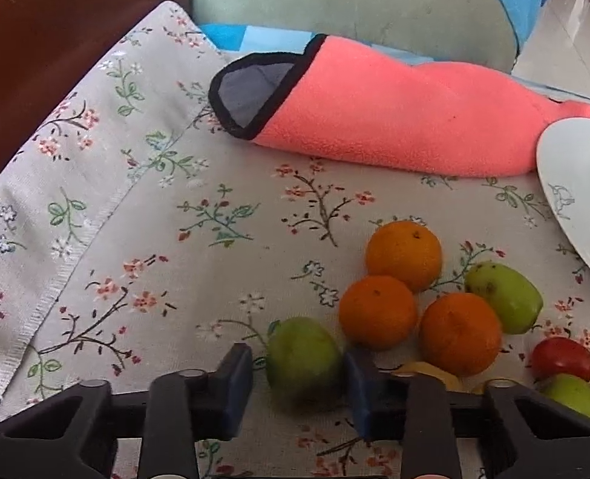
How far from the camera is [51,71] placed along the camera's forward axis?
0.212 meters

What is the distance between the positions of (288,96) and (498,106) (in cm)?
14.2

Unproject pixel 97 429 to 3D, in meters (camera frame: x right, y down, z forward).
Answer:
(-0.040, 0.038, 0.079)

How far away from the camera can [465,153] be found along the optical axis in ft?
0.808

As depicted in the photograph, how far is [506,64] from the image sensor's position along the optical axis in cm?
37.6

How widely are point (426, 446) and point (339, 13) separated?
387 millimetres

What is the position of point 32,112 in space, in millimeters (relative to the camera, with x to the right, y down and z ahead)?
(-140, -68, 205)

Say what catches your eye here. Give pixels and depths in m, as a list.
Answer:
- green fruit (304, 362): 0.148 m

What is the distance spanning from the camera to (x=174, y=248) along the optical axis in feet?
0.676

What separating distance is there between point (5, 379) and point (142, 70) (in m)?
0.202

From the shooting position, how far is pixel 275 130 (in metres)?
0.232

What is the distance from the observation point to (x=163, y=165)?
25.0 centimetres

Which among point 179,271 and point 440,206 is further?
point 440,206

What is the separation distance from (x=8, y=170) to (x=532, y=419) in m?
0.227

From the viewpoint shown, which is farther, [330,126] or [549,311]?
[330,126]

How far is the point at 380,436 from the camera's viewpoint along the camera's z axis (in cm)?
9.7

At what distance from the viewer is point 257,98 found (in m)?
0.269

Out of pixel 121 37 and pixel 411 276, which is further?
pixel 121 37
